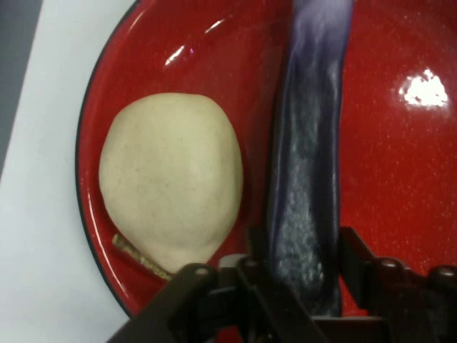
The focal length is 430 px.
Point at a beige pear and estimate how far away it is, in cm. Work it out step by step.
Position in the image: (172, 201)
Edge pixels: (103, 200), (242, 168)
Apparent span = √((242 − 103)² + (200 − 168)²) = 143 px
Actual span ≈ 7.0 cm
Distance = focal length × actual span ÷ apparent span = 430 × 7.0 ÷ 143 = 21.0 cm
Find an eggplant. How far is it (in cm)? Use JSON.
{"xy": [307, 158], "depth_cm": 17.9}
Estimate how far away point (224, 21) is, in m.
0.249
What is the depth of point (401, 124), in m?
0.235
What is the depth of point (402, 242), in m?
0.233
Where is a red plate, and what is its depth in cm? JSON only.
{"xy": [400, 179], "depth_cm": 23.5}
